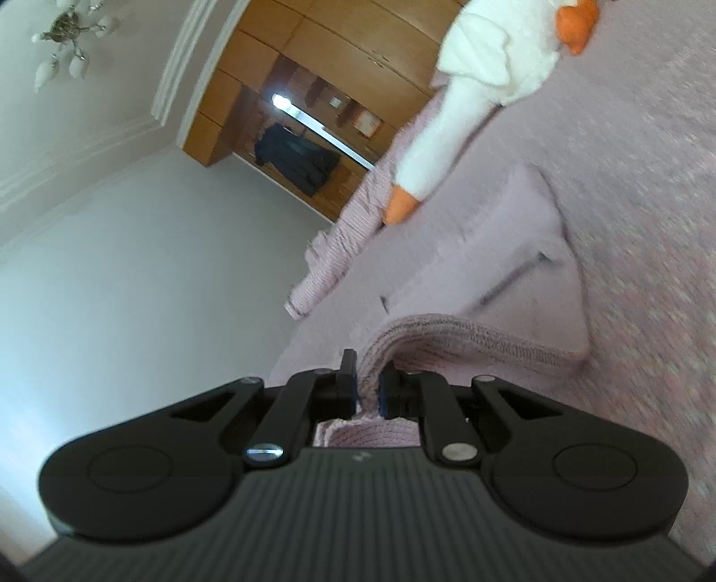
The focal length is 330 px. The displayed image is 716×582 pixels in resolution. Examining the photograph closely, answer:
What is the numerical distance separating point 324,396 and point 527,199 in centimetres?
31.1

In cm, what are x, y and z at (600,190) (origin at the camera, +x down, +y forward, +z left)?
(-7.9, 23.6, -21.0)

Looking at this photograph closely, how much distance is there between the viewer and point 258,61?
249.9cm

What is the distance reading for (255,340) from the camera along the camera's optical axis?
251.5cm

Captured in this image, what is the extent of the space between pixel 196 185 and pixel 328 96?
1650 millimetres

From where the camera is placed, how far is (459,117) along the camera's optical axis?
0.743 m

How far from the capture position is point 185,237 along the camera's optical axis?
8.667 ft

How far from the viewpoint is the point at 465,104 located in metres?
0.722

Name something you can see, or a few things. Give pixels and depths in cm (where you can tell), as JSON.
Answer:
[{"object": "dark coat", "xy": [295, 161], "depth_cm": 324.3}, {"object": "chandelier", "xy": [67, 40]}]

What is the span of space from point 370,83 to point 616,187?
2738mm

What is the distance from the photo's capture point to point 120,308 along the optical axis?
191.2 cm

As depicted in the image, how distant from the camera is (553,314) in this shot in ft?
0.706

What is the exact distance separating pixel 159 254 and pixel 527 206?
2776 millimetres

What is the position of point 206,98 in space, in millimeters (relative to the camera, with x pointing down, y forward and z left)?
(-1870, 2815, 1636)

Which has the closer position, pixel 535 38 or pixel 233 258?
pixel 535 38

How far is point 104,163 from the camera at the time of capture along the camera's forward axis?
2182mm

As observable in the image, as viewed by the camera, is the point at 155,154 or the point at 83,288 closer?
the point at 83,288

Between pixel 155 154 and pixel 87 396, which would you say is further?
pixel 155 154
